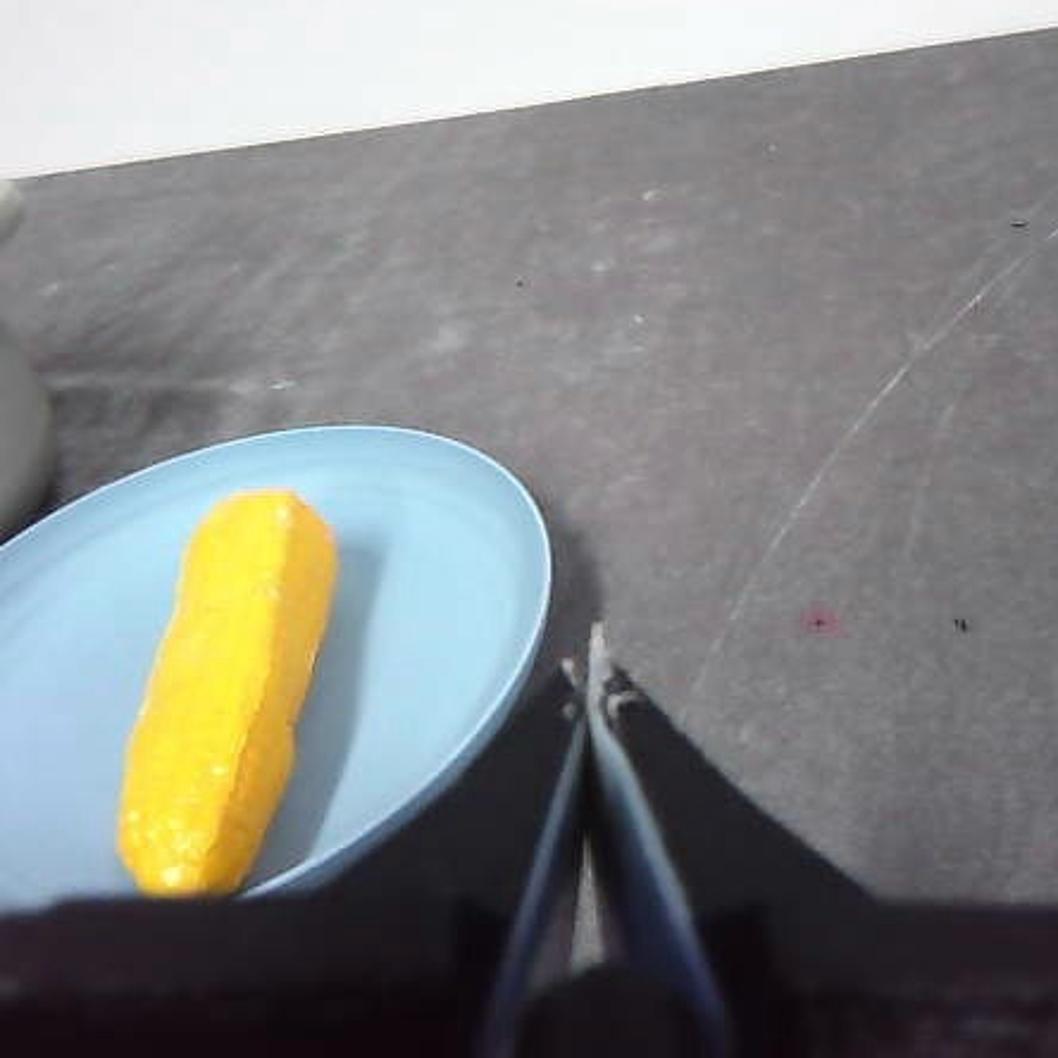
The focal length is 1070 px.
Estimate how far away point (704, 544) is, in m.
0.328
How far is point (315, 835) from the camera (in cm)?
26.1
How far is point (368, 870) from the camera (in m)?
0.082
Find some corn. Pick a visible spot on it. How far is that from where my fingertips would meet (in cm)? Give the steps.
Where the fingertips would meet: at (590, 690), depth: about 13.4 cm
Corn: at (215, 735), depth: about 25.0 cm
Forward = object depth - fingertip depth = 25.0 - 13.4 = 11.6 cm
Right of the fingertips: about -8.7 cm
Down from the fingertips: about 3.3 cm
Straight-line distance = sqrt(forward^2 + right^2 + down^2) = sqrt(11.6^2 + (-8.7)^2 + 3.3^2) = 14.9 cm
